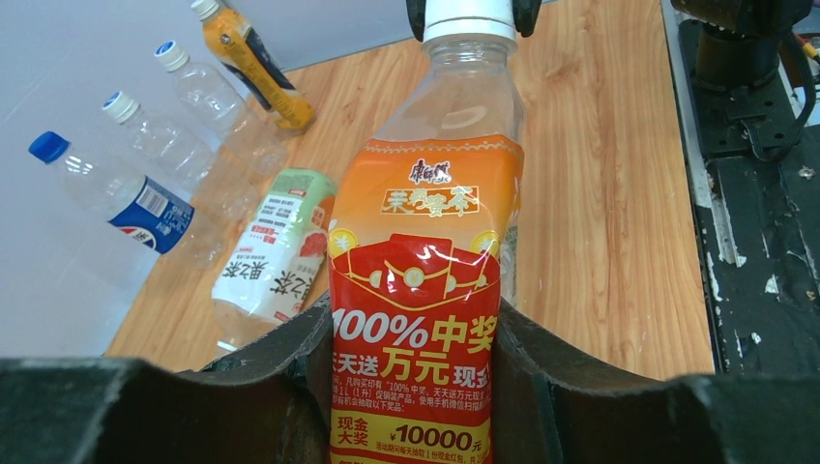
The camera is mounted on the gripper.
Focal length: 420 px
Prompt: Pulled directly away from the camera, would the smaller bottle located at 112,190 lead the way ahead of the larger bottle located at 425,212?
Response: yes

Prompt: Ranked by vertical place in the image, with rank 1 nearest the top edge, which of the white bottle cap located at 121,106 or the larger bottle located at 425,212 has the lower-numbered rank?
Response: the white bottle cap

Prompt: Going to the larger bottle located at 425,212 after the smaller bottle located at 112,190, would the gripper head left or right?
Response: right

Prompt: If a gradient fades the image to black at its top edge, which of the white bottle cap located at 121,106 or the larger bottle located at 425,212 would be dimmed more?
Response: the white bottle cap

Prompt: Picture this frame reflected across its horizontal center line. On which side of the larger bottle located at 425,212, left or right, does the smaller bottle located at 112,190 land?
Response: left

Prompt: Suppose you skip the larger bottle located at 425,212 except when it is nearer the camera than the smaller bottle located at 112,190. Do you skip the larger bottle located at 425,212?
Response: no

